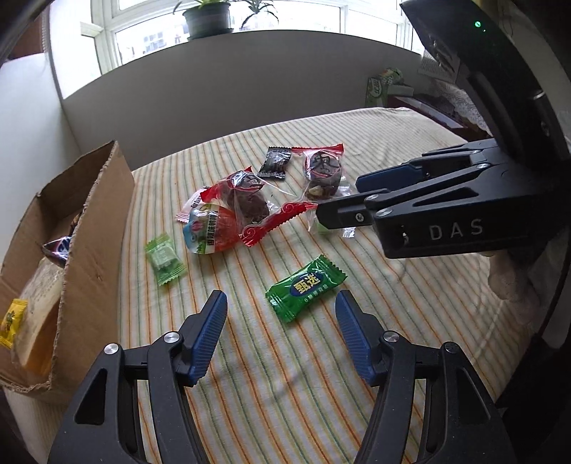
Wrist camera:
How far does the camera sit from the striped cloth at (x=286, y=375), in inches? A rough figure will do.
4 in
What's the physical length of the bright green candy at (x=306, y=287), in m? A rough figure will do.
0.05 m
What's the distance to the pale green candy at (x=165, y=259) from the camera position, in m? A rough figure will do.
0.15 m
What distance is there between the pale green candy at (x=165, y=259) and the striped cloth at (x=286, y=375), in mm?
115 mm
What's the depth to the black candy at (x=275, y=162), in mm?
210 mm
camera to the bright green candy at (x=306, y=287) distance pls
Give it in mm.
125 mm
